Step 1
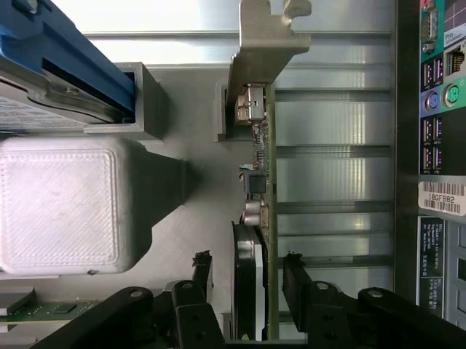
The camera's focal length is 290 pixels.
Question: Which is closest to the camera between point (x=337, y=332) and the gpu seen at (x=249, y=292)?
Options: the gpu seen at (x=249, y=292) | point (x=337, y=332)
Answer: point (x=337, y=332)

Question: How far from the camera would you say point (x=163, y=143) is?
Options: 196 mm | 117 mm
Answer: 196 mm

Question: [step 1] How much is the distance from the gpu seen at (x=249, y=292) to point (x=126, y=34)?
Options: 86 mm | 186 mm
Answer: 186 mm

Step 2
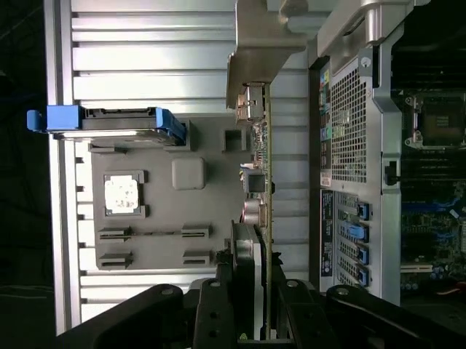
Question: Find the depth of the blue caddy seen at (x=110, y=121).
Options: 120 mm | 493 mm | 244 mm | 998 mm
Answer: 244 mm

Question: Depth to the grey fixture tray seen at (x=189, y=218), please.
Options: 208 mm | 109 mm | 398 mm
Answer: 398 mm

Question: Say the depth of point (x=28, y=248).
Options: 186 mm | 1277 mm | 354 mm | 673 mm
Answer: 1277 mm

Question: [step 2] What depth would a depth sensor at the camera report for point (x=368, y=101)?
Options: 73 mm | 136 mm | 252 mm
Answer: 252 mm

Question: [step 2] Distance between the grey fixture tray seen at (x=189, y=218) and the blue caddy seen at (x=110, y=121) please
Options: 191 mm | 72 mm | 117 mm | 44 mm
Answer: 191 mm

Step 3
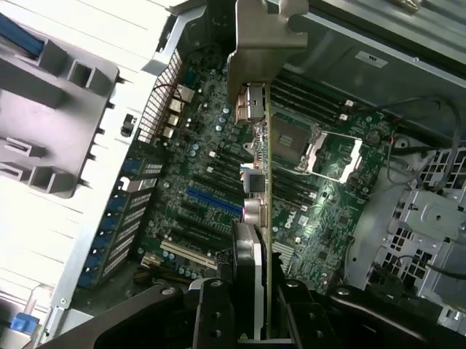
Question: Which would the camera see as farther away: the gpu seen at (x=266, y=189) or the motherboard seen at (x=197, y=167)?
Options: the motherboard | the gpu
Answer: the motherboard

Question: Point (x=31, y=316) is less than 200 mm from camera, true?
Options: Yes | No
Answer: No

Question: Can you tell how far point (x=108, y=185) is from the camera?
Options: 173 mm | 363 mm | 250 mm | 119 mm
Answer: 250 mm

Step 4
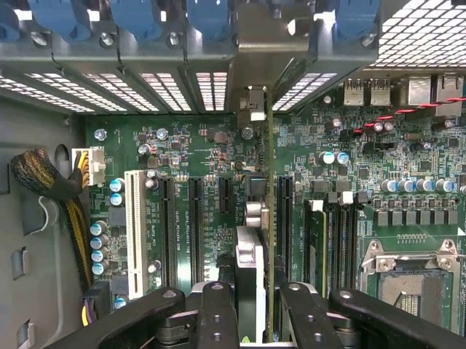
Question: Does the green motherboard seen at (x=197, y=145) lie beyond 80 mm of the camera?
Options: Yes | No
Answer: Yes

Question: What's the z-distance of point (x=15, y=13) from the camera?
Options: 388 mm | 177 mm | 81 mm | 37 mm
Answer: 81 mm

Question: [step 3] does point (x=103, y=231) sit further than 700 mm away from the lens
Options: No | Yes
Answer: No

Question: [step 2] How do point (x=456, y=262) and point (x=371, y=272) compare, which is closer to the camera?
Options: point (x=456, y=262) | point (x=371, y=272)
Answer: point (x=371, y=272)

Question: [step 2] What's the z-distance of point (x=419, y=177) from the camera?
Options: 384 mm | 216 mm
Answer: 384 mm

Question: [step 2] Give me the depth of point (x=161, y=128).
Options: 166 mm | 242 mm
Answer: 242 mm

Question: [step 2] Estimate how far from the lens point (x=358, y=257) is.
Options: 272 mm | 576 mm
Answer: 272 mm

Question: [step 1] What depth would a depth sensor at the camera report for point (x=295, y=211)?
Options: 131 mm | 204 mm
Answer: 204 mm

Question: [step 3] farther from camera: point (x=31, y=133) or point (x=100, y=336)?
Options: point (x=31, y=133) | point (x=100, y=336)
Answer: point (x=31, y=133)

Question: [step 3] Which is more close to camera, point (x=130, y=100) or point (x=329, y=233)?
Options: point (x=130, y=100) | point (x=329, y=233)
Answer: point (x=130, y=100)

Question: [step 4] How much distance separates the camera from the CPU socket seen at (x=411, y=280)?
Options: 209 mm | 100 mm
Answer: 209 mm

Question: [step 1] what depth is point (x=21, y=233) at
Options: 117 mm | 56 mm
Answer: 56 mm

